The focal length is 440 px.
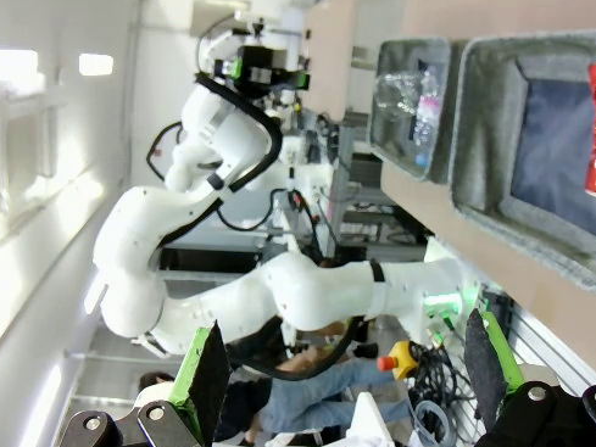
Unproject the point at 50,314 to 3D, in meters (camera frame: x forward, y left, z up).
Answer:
(2.999, 1.887, -0.700)

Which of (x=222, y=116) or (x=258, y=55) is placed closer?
(x=258, y=55)

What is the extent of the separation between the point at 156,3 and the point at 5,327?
4.632 m

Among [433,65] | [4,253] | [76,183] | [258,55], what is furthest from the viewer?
[76,183]

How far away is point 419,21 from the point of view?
2.693ft

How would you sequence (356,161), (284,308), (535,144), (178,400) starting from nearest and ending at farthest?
(178,400), (535,144), (284,308), (356,161)

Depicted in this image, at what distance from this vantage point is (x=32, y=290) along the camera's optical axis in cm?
269.3

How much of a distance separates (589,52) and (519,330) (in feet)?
1.665

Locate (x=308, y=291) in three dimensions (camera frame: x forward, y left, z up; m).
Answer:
(0.815, -0.020, -0.126)

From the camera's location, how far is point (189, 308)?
2.800 feet

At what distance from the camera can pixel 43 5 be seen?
2.560m

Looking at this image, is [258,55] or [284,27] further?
[284,27]

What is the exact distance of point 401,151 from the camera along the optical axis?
0.865 metres

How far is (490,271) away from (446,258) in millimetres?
377

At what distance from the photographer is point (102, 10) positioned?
3.838 meters

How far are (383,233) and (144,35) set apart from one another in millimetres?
4553

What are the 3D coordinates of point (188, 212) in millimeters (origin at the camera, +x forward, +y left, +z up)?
(808, 203, 20)

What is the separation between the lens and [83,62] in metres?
3.499

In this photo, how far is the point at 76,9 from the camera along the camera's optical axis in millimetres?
3172

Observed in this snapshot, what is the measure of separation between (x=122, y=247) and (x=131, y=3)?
5.164 metres

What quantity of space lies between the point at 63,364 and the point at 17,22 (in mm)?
2566

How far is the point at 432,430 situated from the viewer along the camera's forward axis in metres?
0.940
